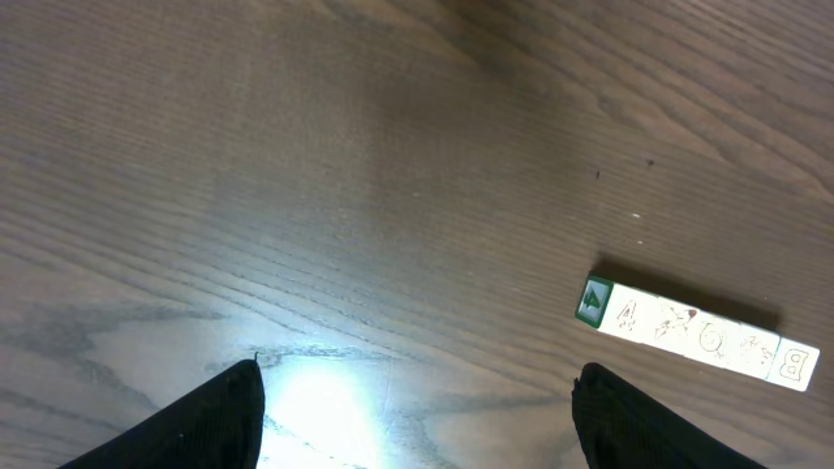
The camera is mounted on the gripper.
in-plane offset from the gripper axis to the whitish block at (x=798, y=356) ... 24 cm right, 11 cm down
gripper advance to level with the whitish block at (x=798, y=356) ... 14 cm
